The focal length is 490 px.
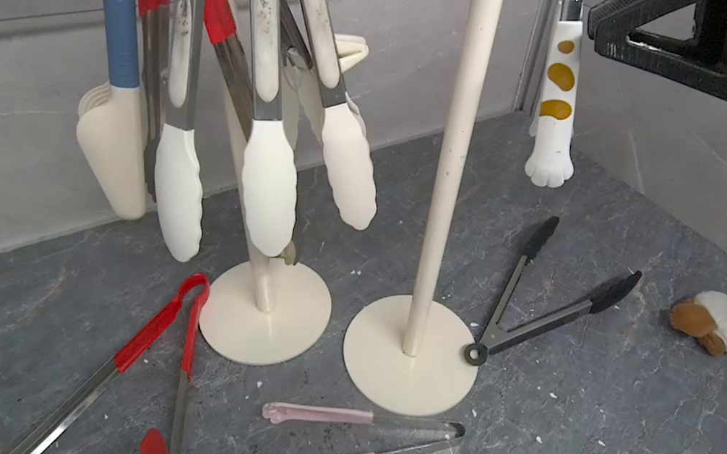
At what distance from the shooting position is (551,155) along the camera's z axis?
0.938 feet

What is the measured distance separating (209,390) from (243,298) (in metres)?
0.105

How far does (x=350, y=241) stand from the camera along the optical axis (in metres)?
0.620

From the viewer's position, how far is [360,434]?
43.1 cm

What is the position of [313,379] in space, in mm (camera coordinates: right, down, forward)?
(-48, 140, 471)

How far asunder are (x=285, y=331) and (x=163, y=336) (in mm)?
123

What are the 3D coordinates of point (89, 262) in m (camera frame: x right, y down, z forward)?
(-0.314, 0.040, 0.571)

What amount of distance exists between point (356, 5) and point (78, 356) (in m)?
0.514

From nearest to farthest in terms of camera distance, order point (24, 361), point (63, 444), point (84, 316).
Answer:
point (63, 444) < point (24, 361) < point (84, 316)

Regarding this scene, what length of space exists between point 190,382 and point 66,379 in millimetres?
114

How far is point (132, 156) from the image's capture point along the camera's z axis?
354 millimetres

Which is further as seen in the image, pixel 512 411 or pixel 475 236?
pixel 475 236

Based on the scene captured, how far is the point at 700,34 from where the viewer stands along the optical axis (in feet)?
0.788

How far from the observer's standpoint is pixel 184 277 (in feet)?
1.839

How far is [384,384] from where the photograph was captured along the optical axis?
467 mm

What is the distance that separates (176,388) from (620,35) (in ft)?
1.443

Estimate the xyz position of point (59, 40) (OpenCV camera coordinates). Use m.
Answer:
(-0.311, -0.177, 0.522)

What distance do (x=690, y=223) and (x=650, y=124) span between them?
0.156 m

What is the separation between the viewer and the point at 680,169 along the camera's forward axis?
0.723 metres

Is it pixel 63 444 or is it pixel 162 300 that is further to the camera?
pixel 162 300

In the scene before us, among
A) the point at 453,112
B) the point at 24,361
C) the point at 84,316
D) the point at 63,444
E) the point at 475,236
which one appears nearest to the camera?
the point at 453,112

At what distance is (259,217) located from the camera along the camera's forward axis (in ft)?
1.085
